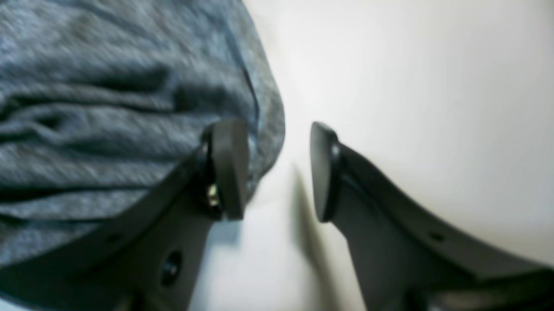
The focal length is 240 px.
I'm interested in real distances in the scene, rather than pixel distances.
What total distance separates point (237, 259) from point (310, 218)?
4.6cm

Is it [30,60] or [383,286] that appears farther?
[30,60]

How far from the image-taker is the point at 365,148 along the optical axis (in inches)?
6.09

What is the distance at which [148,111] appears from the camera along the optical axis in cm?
12.6

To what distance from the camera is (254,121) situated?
0.128 m

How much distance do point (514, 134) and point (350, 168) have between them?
0.192 m

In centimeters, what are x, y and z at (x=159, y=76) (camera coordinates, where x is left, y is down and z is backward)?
(6.0, -4.0, -12.0)

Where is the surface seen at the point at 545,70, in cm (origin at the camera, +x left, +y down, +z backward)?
(-23.9, -7.6, -20.6)

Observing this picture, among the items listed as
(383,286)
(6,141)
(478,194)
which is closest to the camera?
(383,286)

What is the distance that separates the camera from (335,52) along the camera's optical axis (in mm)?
165

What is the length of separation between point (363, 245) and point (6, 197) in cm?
15.7

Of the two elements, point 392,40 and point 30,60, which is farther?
point 392,40

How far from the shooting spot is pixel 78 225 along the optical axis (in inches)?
4.36

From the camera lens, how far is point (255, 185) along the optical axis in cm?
13.3

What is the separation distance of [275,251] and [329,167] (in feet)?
0.229

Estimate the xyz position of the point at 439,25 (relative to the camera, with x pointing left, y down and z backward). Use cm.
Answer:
(-13.2, -10.6, -19.1)

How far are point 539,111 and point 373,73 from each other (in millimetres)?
154

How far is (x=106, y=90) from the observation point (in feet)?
0.400

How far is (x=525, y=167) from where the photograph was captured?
0.586 ft

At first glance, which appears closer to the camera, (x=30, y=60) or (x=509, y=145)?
(x=30, y=60)

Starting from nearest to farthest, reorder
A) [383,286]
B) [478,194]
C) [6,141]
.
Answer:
[383,286]
[6,141]
[478,194]

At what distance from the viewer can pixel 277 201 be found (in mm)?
137

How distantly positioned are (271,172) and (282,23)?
0.337 feet
